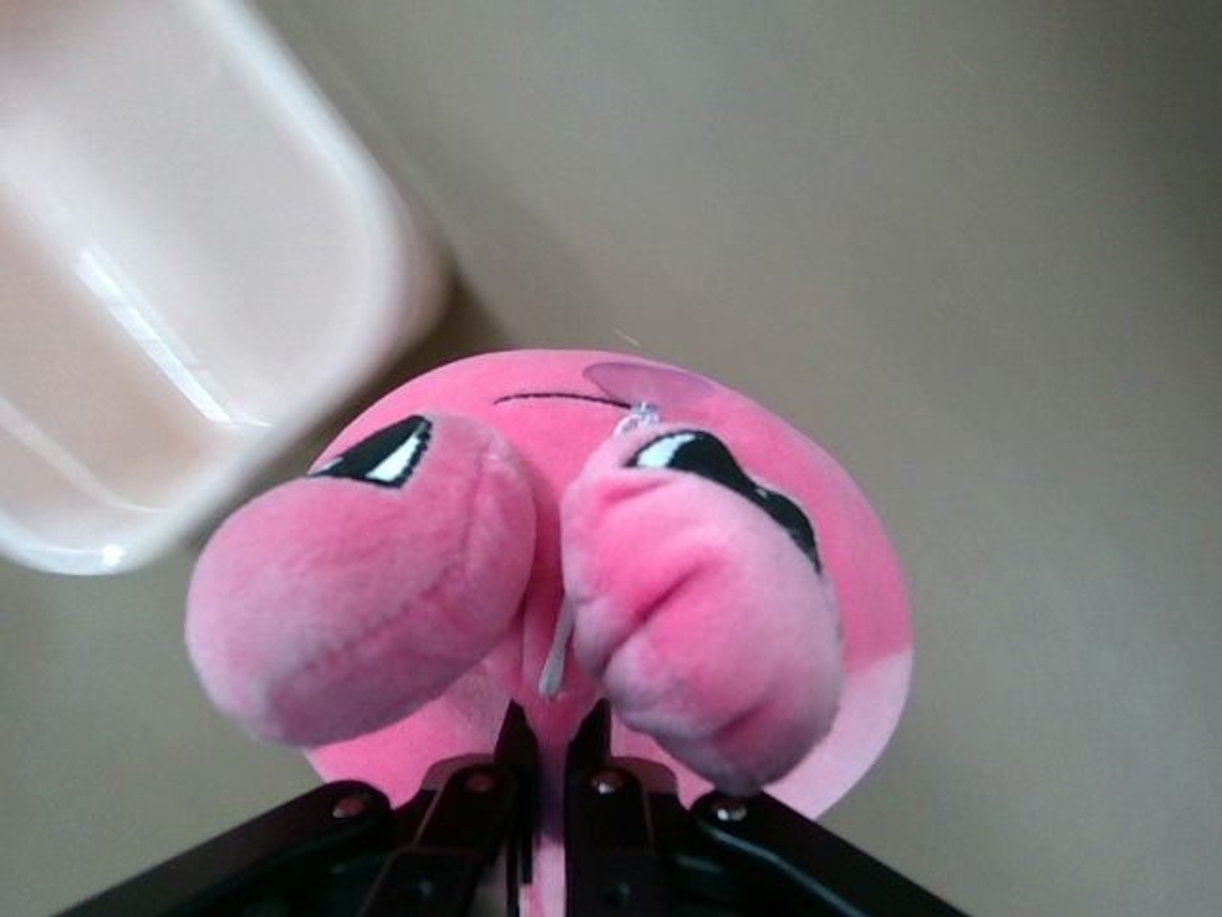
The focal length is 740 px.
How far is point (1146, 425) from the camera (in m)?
0.409
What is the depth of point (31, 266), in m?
0.428
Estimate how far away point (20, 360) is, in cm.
40.7
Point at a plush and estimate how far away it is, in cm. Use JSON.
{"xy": [545, 530], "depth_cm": 13.6}
